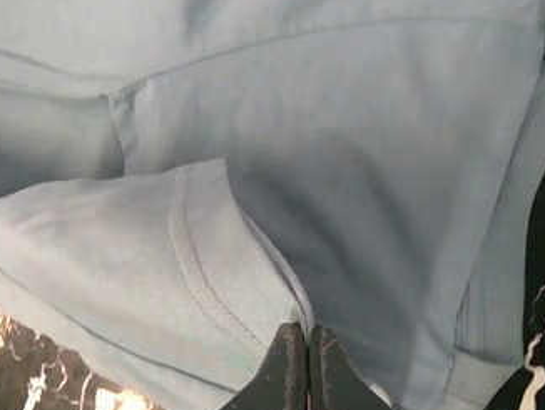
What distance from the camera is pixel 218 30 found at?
350 millimetres

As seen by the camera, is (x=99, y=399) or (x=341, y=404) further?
(x=99, y=399)

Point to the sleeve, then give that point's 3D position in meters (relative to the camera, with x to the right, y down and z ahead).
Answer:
(144, 266), at (-0.048, 0.024, 0.248)

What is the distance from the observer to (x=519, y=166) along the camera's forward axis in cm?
31.1

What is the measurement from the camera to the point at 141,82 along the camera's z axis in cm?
36.2

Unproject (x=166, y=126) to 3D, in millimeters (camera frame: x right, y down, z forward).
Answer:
(-56, -42, 360)

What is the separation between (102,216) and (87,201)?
12 millimetres

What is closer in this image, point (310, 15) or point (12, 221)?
point (12, 221)

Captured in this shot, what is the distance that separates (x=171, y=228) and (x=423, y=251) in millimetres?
138

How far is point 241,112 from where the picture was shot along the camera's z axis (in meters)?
0.350

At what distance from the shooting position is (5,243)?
281 millimetres

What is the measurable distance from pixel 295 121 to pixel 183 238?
122 millimetres

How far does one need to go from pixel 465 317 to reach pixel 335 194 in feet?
0.297

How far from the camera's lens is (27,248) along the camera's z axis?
275 millimetres

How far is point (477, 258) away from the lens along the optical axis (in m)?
0.316

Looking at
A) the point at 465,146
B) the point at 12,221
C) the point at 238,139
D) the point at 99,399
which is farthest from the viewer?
the point at 99,399

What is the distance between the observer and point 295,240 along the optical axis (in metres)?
0.343

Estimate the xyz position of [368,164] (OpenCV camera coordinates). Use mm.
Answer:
(49, -20, 333)
